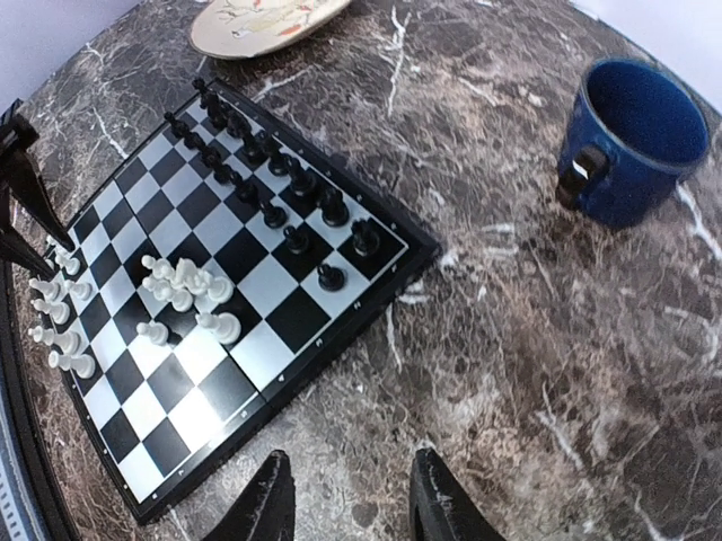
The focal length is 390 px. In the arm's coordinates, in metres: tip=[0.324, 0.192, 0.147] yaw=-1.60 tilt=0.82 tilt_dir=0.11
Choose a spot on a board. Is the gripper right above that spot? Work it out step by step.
Board: pixel (296, 317)
Going straight down, the gripper lands at: (386, 437)
Error right in the image ≈ -0.053 m
Error up in the image ≈ 0.073 m
Image right, in the arm's axes = (cos(yaw), sin(yaw)) = (cos(-1.60), sin(-1.60)) = (-0.029, -1.000)
Image up, in the arm's axes = (-sin(yaw), cos(yaw)) = (1.000, -0.029)
Move = error right × image right + error up × image up = -0.053 × (-0.029, -1.000) + 0.073 × (1.000, -0.029) = (0.075, 0.051) m
Goal = tip + move = (0.324, 0.192) + (0.075, 0.051) = (0.399, 0.243) m
Length of the move = √(0.075² + 0.051²) = 0.091 m
Lined up (within 0.02 m)? 0.091 ≥ 0.02, so no
